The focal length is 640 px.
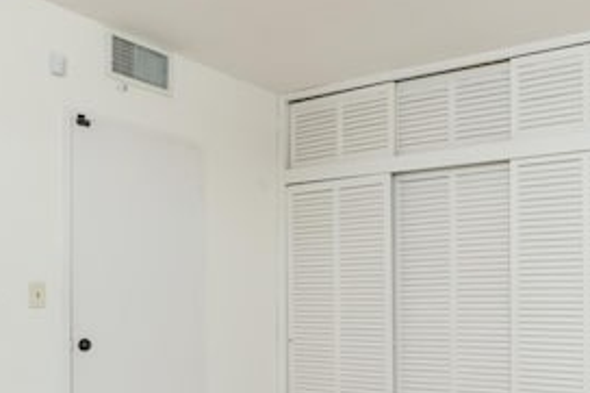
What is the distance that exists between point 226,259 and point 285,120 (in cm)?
110

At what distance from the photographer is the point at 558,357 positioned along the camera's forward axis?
320 centimetres

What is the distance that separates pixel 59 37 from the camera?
3.48 m

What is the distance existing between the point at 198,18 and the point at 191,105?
0.67 metres

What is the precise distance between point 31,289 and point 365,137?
2.11m

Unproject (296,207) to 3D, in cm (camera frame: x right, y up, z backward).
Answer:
(3, -9, -452)

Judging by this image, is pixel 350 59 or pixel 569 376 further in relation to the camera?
pixel 350 59

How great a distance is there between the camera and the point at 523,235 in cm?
342

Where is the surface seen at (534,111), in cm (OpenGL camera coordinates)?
(133, 47, -346)

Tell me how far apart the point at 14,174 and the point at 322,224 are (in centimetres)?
185

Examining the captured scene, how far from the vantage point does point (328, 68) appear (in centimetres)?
412

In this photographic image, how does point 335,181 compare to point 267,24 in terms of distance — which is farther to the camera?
point 335,181

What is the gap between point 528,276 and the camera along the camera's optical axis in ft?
11.1

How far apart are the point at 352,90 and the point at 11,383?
2.58 meters

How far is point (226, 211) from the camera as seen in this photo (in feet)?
13.8

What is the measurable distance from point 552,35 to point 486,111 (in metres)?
0.54

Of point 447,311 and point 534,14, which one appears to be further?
point 447,311

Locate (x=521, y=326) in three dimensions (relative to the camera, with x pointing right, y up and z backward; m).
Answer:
(1.26, -0.72, -3.35)

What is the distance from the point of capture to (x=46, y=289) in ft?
10.6

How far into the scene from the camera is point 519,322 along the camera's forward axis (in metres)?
3.36

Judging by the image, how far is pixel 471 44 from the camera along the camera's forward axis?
3.60 meters
